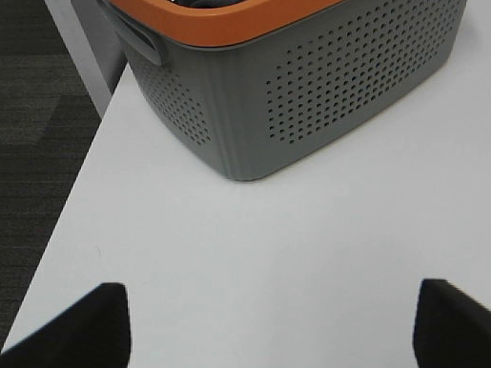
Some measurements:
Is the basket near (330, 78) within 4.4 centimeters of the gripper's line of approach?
no
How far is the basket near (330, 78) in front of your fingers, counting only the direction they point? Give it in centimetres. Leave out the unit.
32.6
